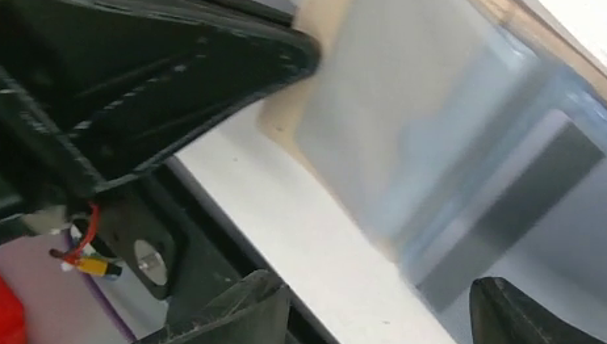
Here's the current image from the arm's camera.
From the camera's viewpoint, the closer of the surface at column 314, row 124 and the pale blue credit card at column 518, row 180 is the pale blue credit card at column 518, row 180.
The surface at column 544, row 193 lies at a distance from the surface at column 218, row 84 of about 106 mm.
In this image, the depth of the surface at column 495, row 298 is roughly 113 mm.
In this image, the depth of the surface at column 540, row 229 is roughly 159 mm.
